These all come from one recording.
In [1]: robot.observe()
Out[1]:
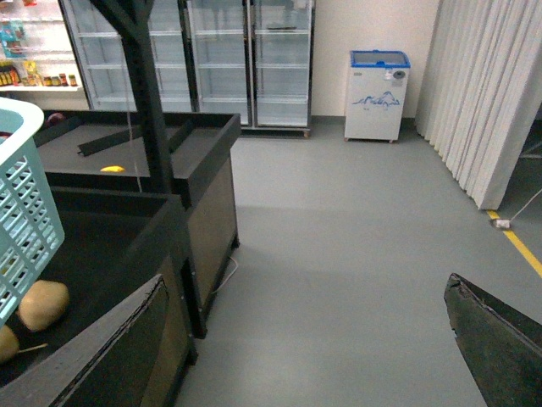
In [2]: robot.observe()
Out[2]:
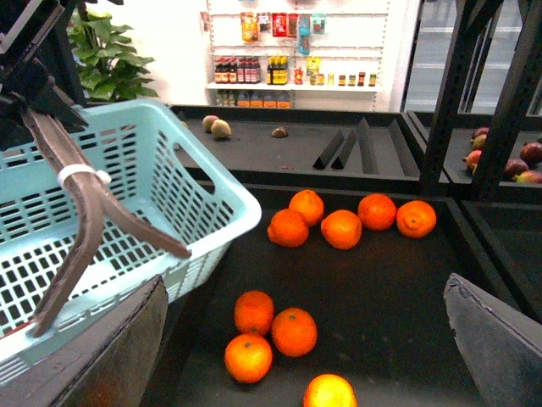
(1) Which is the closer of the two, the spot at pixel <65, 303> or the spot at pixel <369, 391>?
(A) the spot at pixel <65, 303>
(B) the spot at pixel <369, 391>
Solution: (A) the spot at pixel <65, 303>
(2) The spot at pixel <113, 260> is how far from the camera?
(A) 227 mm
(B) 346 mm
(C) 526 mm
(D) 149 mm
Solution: (C) 526 mm
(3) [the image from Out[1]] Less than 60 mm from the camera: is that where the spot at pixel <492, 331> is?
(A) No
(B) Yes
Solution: (A) No
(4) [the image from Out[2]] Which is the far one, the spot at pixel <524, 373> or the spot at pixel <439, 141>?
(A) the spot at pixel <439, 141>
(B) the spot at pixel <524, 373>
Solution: (A) the spot at pixel <439, 141>
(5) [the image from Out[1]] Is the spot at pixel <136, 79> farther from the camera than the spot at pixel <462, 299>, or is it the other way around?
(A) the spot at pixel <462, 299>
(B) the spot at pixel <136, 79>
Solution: (B) the spot at pixel <136, 79>
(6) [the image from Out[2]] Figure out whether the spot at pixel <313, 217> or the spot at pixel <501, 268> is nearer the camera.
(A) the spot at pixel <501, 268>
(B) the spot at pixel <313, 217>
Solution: (A) the spot at pixel <501, 268>
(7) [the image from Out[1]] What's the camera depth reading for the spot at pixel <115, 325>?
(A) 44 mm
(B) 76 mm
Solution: (B) 76 mm
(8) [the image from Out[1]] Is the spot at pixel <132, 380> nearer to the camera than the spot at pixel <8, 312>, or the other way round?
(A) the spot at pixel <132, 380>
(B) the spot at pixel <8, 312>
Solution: (A) the spot at pixel <132, 380>
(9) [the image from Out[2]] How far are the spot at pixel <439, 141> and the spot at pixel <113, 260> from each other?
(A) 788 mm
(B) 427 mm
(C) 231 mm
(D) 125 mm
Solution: (A) 788 mm
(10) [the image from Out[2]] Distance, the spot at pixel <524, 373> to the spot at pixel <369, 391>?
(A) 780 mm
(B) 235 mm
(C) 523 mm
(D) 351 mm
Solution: (C) 523 mm
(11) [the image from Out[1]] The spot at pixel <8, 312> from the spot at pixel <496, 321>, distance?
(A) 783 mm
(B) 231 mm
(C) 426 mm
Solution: (C) 426 mm
